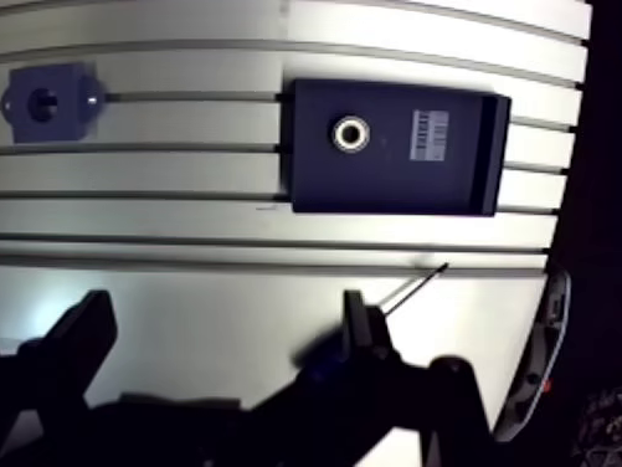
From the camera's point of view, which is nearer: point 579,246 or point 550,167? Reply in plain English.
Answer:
Point 550,167 is nearer.
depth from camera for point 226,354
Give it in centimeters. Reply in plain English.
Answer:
The camera is 53.0 cm from point 226,354.
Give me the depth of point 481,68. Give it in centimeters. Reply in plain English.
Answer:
That's 44.2 cm.
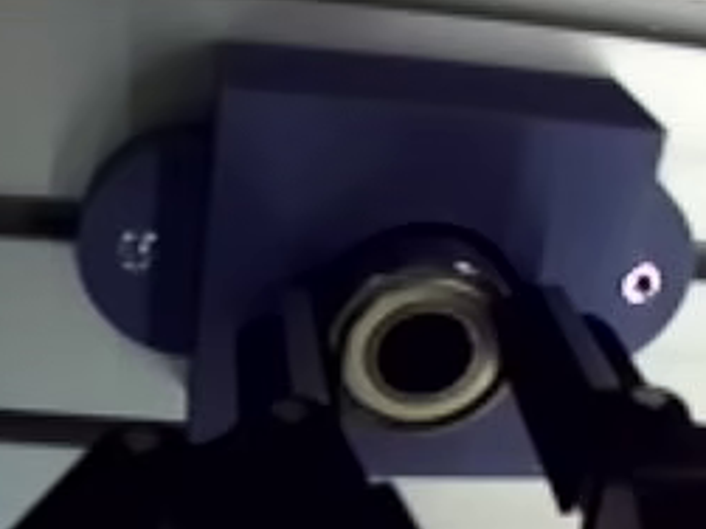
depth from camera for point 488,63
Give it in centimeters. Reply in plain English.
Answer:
The camera is 19.1 cm from point 488,63.
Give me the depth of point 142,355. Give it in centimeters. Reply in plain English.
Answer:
That's 21.2 cm.
